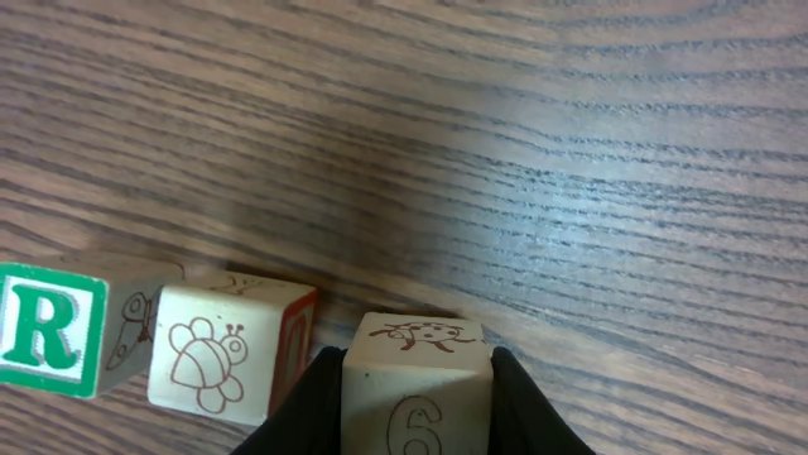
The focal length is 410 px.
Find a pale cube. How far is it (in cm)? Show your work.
Position in the image: (413, 370)
Edges: (341, 382), (491, 388)
Apparent span = √((491 - 341)² + (388 - 382)²) = 150 px
Actual span ≈ 3.0 cm
Distance = focal length · actual span / apparent span = 410 · 3.0 / 150 = 8.2 cm
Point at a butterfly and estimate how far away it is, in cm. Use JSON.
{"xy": [136, 324], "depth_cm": 10.9}
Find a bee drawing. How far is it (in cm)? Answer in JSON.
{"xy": [212, 364], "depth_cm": 9.6}
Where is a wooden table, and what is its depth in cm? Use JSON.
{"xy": [568, 166], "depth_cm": 11.7}
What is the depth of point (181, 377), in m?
0.096
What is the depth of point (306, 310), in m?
0.114
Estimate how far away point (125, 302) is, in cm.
10.4
